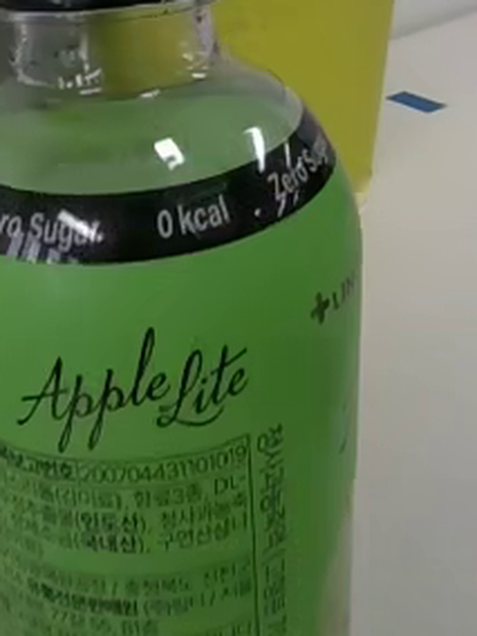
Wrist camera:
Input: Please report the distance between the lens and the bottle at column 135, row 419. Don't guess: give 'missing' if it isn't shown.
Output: 102 mm.
